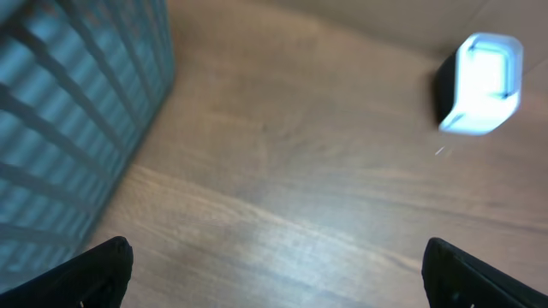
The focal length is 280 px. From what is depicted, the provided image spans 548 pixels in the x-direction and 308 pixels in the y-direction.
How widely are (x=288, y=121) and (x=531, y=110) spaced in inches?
17.12

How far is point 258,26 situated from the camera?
0.502 metres

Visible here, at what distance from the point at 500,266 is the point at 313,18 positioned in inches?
19.48

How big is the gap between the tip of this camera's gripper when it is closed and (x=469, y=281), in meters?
0.057

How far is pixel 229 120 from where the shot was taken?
0.421 m

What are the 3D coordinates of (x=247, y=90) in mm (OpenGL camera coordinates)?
(-43, 104, -446)

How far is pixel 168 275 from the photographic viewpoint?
0.330 metres

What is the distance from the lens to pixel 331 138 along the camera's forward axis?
0.426 m

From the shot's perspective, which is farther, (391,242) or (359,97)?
(359,97)

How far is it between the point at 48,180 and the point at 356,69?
1.482ft

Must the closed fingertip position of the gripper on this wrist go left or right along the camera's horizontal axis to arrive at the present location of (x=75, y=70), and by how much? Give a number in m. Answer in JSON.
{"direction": "left", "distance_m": 0.150}

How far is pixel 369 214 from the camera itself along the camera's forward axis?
38.4cm

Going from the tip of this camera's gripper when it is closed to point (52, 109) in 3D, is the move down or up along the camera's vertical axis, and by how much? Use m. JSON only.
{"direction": "up", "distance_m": 0.067}

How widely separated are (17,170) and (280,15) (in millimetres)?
465

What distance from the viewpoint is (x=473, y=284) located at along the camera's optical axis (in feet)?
0.226

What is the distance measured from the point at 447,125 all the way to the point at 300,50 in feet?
0.896

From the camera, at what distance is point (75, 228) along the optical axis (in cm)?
28.4

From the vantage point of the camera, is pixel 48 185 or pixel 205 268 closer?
pixel 48 185

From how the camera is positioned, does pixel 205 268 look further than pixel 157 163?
No

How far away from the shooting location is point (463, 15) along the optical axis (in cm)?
44.1

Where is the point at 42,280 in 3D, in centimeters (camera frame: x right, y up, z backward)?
(-5.3, -2.9, -6.3)

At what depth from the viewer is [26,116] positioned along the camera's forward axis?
7.21 inches

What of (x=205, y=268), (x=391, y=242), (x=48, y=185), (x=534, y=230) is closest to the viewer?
(x=48, y=185)

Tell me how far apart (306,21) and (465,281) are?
0.529 m

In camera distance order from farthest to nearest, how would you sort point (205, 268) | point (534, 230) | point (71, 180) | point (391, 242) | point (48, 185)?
1. point (534, 230)
2. point (391, 242)
3. point (205, 268)
4. point (71, 180)
5. point (48, 185)

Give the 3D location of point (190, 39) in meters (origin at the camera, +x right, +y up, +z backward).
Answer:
(-0.144, 0.198, -0.475)

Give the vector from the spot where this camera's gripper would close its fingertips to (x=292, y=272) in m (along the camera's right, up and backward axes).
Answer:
(0.023, -0.113, -0.250)
